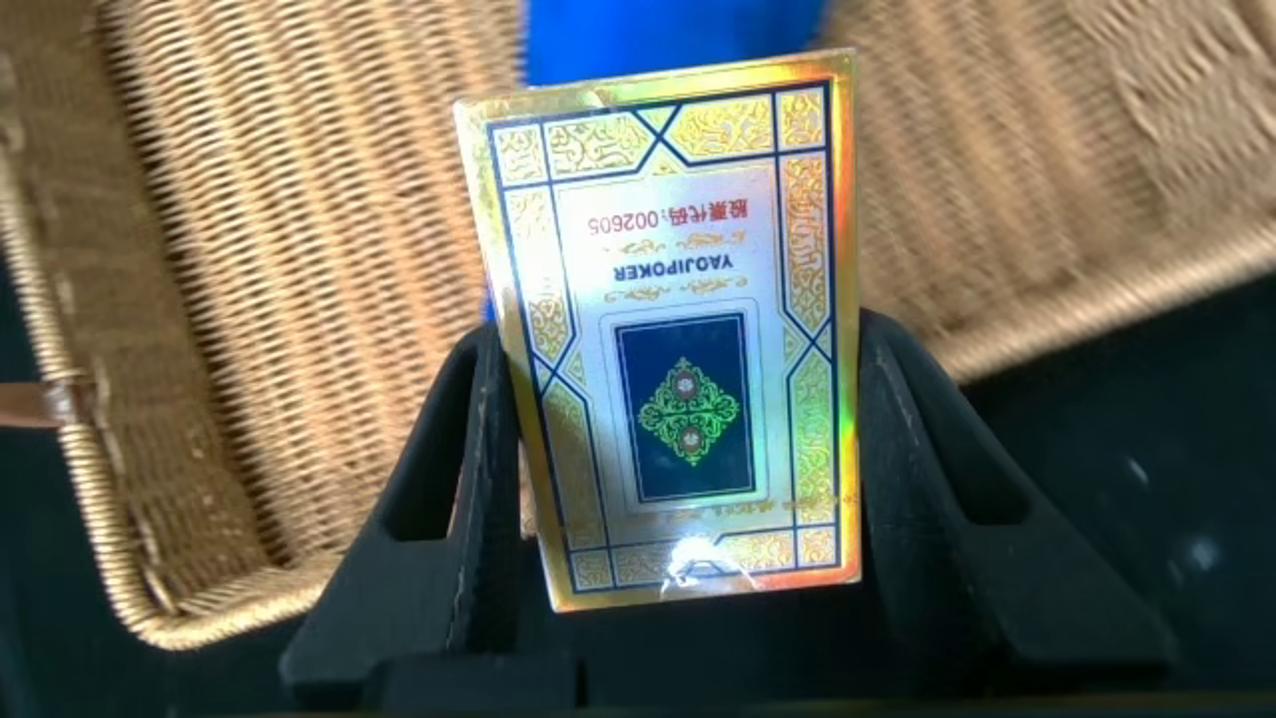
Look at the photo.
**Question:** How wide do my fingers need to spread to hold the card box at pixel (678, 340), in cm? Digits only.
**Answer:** 6

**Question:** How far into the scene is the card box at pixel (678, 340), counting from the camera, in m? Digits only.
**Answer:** 0.11

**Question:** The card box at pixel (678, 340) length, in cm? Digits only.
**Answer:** 9

